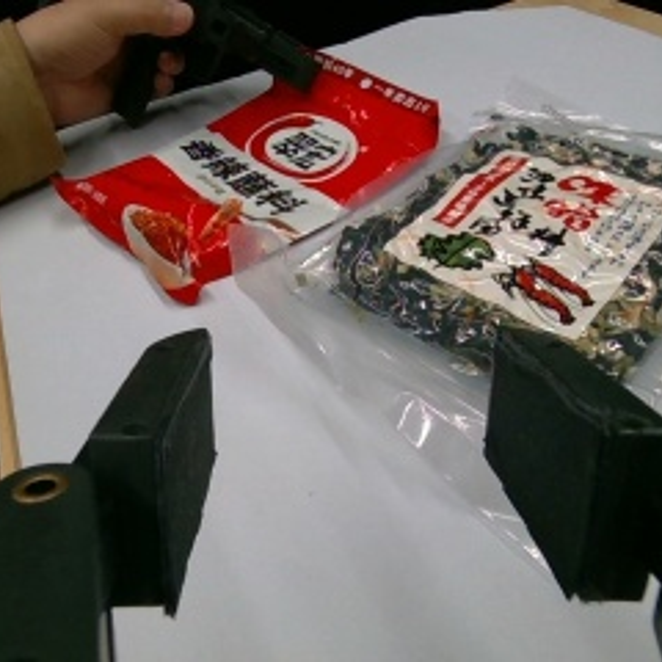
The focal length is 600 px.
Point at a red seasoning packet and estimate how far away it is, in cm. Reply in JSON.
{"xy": [302, 153], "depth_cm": 39.4}
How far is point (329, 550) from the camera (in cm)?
21.1
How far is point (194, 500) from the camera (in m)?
0.085
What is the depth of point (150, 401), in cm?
7.8
